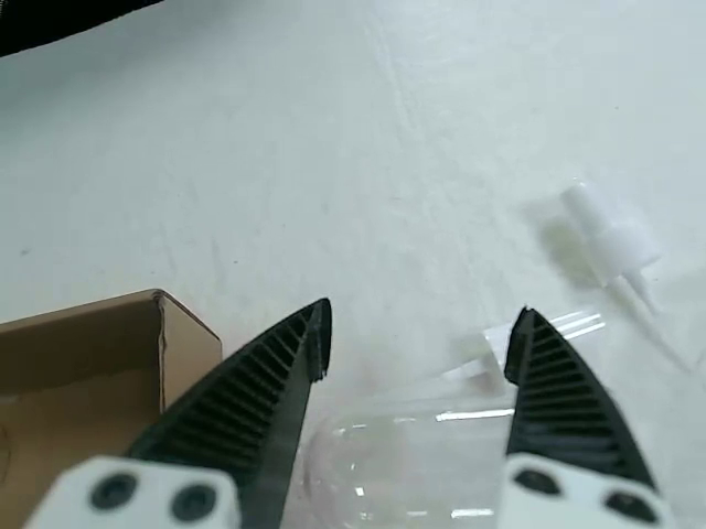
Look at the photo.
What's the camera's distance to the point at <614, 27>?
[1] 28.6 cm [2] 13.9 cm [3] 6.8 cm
1
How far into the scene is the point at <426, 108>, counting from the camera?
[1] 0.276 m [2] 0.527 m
1
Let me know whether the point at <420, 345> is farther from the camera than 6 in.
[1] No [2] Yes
2
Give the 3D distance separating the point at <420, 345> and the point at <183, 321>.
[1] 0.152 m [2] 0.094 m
2
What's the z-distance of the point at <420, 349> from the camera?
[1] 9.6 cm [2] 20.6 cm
2
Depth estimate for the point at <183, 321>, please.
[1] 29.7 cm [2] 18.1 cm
2
